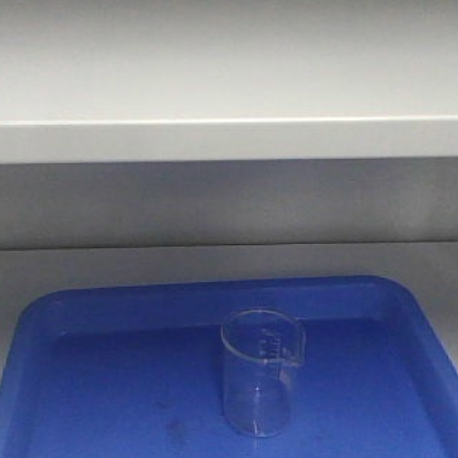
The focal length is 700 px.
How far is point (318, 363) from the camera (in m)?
0.563
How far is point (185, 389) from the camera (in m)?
0.539
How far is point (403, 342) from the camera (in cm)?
57.5
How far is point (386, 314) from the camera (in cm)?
60.7
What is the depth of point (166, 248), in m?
0.729
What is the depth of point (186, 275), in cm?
68.1
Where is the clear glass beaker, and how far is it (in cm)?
(258, 389), 52.6 cm
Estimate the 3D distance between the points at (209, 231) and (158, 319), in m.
0.162
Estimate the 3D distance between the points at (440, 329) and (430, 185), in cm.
17.0
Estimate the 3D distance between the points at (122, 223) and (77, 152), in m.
0.439
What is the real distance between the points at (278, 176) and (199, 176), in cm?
8.1
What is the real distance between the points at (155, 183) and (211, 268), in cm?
10.5
